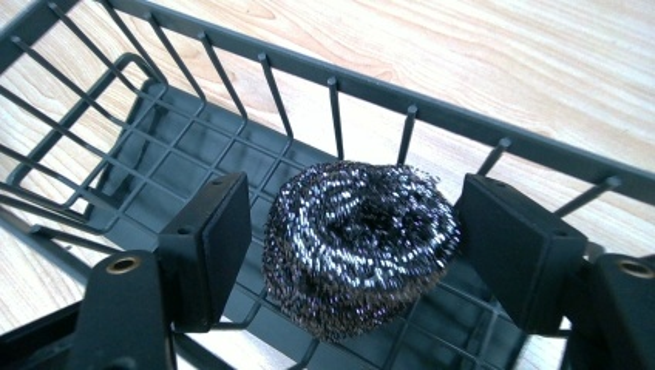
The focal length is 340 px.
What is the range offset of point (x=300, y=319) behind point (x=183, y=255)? 3.0 cm
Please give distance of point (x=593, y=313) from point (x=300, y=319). 6.8 cm
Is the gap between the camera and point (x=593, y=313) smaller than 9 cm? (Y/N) Y
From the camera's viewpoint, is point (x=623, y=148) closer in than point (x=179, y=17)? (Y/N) N
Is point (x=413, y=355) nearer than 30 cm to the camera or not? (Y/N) Y
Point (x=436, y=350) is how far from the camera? 13.9 cm
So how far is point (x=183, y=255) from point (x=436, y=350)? 11.7 cm
